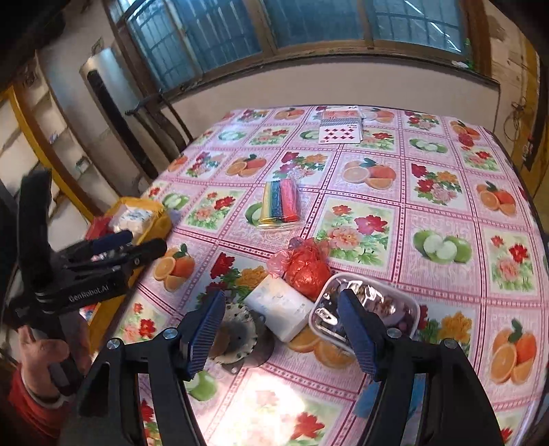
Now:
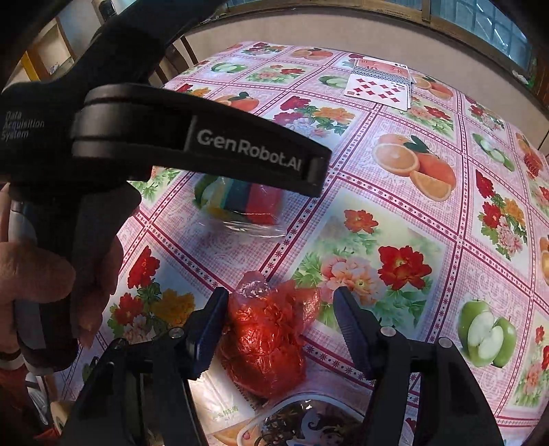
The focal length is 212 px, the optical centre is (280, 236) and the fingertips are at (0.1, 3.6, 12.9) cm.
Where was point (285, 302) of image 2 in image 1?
[314, 245]
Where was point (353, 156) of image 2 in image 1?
[331, 180]
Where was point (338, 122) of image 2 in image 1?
[319, 163]
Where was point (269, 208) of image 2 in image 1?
[295, 212]
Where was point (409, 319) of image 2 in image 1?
[381, 246]
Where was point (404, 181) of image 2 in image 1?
[362, 185]
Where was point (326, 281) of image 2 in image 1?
[331, 239]
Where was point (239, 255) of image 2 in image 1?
[284, 240]
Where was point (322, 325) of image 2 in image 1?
[335, 258]
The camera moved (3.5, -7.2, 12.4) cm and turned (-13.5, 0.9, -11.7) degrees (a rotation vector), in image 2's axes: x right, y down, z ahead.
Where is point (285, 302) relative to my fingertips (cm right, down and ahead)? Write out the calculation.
Match in image 1: (314, 245)
Lens distortion: small
Corrected for the turn = (314, 245) rotated by (13.5, -0.9, 11.7) degrees = (314, 201)
Shift in y = 201 − 302 = -101 px
Pixels from centre = 201 − 236 = -35 px
Depth = (focal length × move down − pixels from centre × move ahead) ÷ shift = (212 × (-7.2) − (-35) × 12.4) ÷ (-101) = (-1526.4 − (-434)) ÷ (-101) = -1092.4 ÷ (-101) = 10.8 cm
Right of the camera = (x − centre x) × depth ÷ focal length = (285 − 280) × 10.8 ÷ 212 = 0.3 cm
Down from the camera = (y − centre y) × depth ÷ focal length = (302 − 236) × 10.8 ÷ 212 = 3.4 cm
Offset = (right, down, depth) − fingertips = (0.3, 3.4, 10.8) − (0.1, 3.6, 12.9) = (0.2, -0.2, -2.1) cm
Between the fingers? yes
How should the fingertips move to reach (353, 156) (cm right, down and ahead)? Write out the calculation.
Match in image 1: (331, 180)
Lens distortion: too large to triangulate
Depth by eye ≈ 17.1 cm
Right of the camera ≈ 6.6 cm
Down from the camera ≈ -7.1 cm
Offset = (right, down, depth) − fingertips = (6.6, -7.1, 17.1) − (0.1, 3.6, 12.9) = (6.5, -10.7, 4.2) cm
Between the fingers? no
